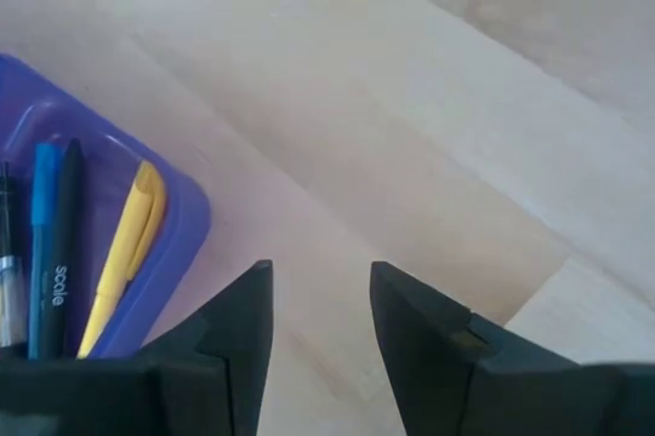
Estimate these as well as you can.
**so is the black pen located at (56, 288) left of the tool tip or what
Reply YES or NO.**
YES

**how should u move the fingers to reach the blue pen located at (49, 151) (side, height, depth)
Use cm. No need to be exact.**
To land the fingertips on the blue pen located at (49, 151), translate the gripper 13 cm left, 2 cm up and 10 cm forward.

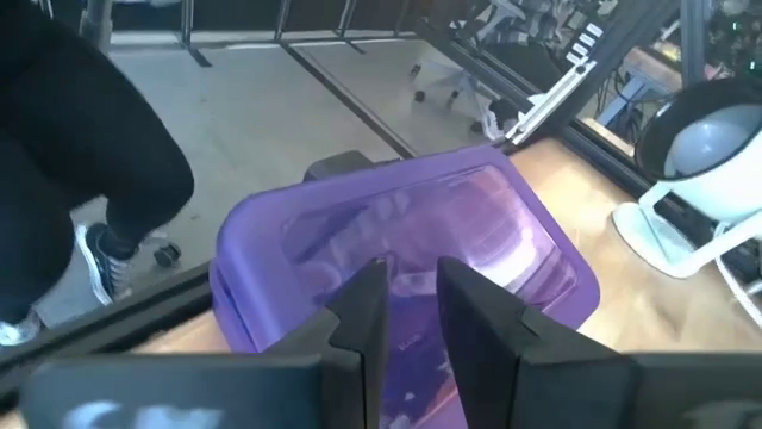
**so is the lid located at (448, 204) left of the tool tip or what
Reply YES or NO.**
NO

